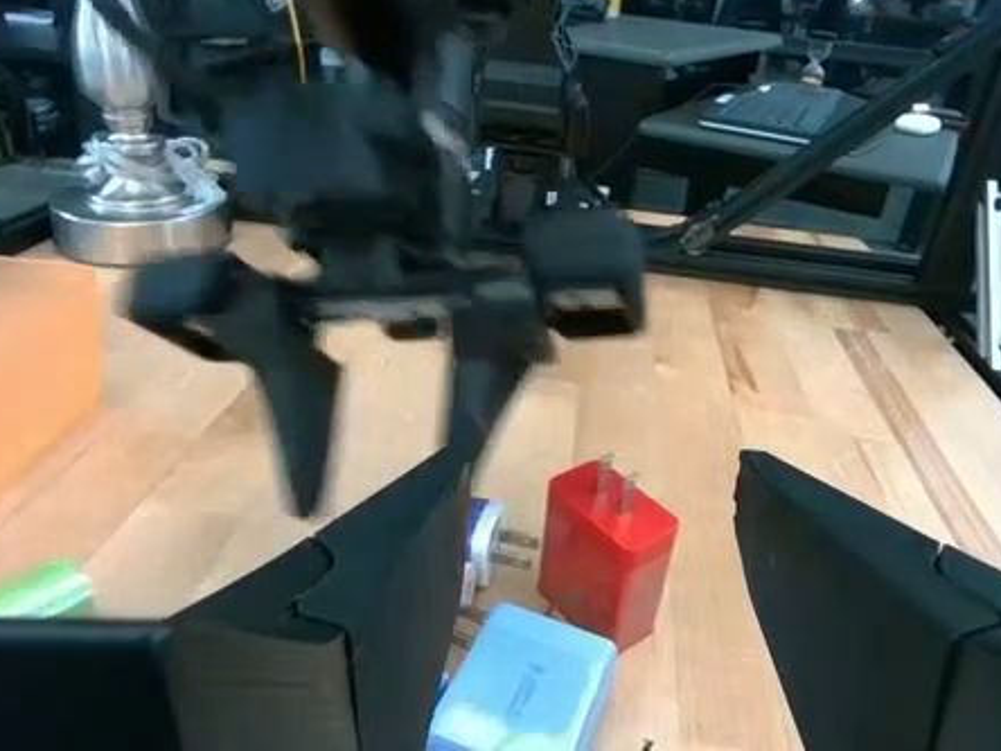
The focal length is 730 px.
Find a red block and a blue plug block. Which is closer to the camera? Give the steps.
Red block: pixel (607, 526), depth ≈ 25.9 cm
Blue plug block: pixel (521, 704), depth ≈ 22.7 cm
Depths: 22.7 < 25.9
Closer to the camera: blue plug block
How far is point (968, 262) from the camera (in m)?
0.60
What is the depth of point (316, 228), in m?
0.24
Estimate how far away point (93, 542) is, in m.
0.30
